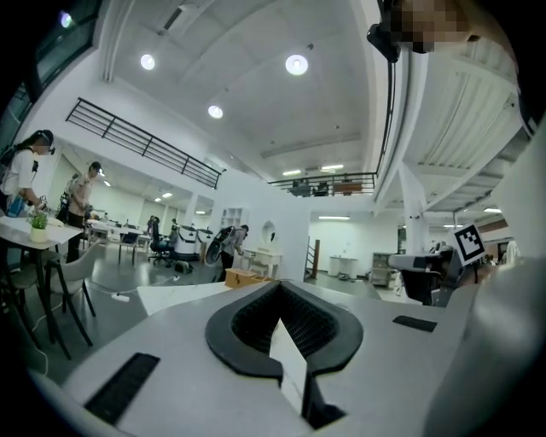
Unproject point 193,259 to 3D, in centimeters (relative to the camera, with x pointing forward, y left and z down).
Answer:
(352.6, 260.5, 132.2)

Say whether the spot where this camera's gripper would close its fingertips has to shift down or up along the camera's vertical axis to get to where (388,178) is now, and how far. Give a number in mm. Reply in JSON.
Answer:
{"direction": "up", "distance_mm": 864}

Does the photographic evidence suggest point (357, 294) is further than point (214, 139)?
No

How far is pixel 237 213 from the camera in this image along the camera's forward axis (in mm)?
3839

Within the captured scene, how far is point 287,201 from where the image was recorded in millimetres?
3392

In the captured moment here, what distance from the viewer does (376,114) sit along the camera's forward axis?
260.7 centimetres

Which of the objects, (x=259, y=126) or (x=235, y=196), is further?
(x=259, y=126)

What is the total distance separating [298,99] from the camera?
3827mm

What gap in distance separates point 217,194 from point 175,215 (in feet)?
16.157

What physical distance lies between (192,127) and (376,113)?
6.529 m

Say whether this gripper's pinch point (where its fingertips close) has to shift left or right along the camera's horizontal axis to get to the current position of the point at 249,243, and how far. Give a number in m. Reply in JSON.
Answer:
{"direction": "left", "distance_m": 0.774}

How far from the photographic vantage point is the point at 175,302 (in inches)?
14.63

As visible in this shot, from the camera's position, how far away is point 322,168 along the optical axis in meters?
7.428

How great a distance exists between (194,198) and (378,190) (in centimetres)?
603.2

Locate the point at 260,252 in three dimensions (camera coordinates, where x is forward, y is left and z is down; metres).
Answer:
(2.933, 0.374, 0.806)

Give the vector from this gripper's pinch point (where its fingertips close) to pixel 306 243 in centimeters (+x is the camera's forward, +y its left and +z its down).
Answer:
(281.4, -68.7, 55.2)

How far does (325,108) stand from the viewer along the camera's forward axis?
4.007 metres

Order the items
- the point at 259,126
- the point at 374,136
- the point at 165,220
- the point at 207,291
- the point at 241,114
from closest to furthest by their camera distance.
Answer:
1. the point at 207,291
2. the point at 374,136
3. the point at 241,114
4. the point at 259,126
5. the point at 165,220

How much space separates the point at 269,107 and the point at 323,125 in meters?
2.469

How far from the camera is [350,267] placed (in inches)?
165.65

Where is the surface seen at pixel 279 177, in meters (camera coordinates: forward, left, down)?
(9.022, -0.192, -2.848)

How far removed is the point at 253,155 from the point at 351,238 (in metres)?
6.673

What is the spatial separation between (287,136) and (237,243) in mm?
5824

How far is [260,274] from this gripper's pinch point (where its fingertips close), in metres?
3.012

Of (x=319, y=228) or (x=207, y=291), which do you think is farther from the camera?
(x=319, y=228)

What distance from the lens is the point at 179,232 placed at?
3.336 meters

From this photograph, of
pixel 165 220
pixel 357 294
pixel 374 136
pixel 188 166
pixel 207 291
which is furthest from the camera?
pixel 165 220
